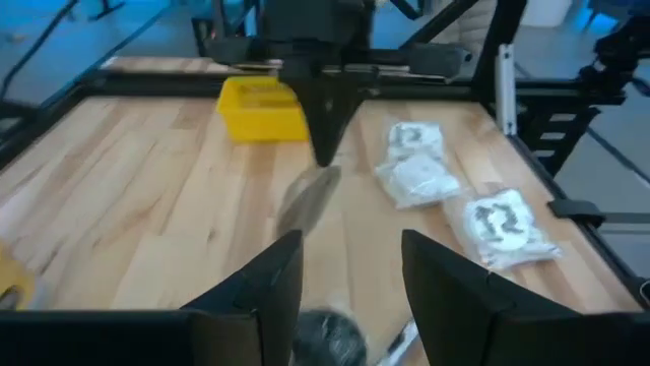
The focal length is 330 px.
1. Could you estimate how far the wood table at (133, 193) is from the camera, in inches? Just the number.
15.9
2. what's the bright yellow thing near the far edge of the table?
a yellow plastic bin
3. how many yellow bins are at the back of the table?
one
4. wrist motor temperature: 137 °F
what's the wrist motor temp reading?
The wrist motor temperature reads 137 °F.
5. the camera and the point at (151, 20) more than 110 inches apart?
Yep
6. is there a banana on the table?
No, there's no banana on the table.
